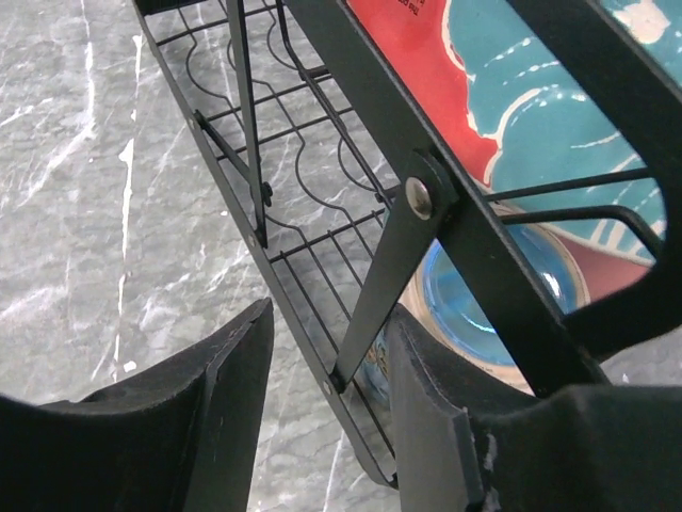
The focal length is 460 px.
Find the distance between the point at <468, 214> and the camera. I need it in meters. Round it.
0.08 meters.

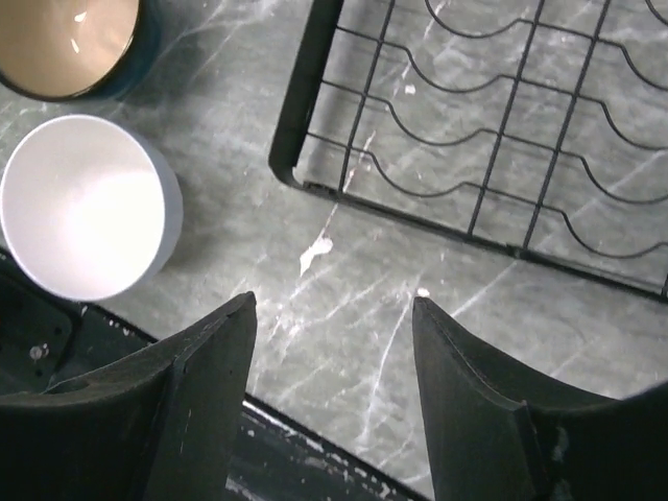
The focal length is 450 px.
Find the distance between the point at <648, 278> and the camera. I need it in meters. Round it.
0.30 meters.

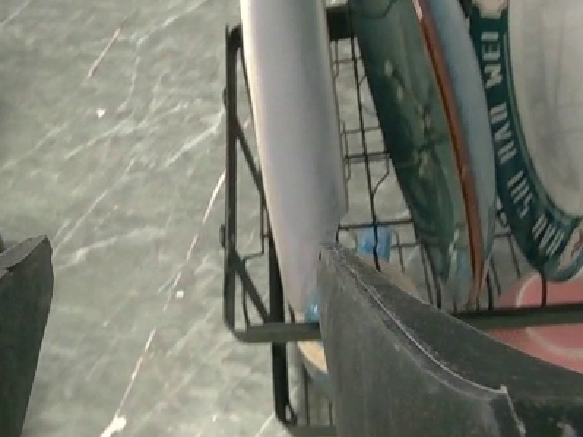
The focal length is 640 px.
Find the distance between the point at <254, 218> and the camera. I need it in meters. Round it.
0.62 meters.

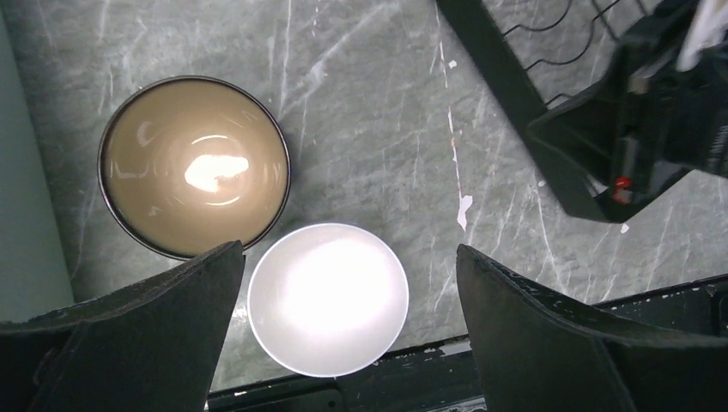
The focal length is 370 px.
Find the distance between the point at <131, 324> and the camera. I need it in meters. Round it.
0.08 meters.

